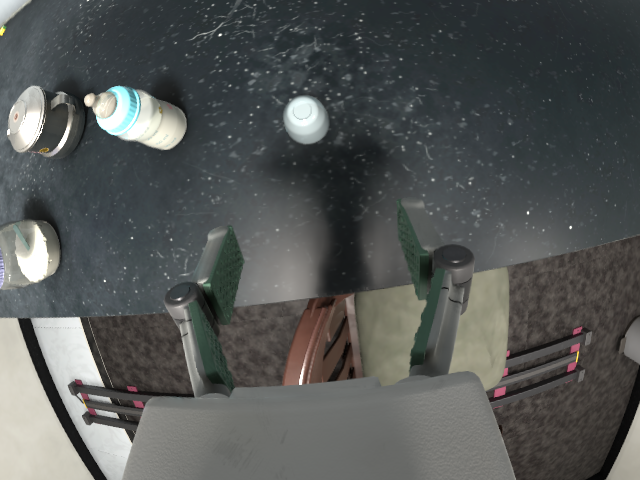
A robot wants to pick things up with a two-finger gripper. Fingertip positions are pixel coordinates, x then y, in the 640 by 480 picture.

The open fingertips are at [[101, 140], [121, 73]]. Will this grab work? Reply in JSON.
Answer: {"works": true}

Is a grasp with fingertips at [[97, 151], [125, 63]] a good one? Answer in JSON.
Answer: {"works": true}

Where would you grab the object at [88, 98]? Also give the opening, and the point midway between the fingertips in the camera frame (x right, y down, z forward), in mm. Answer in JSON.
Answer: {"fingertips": [[96, 136], [130, 80]], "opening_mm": 55, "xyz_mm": [-172, -109, 208]}

